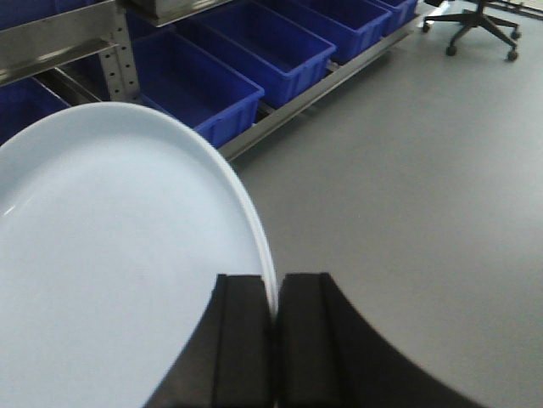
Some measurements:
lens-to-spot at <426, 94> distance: 2.14 meters
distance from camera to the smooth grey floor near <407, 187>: 1.65 meters
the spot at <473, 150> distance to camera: 1.85 meters
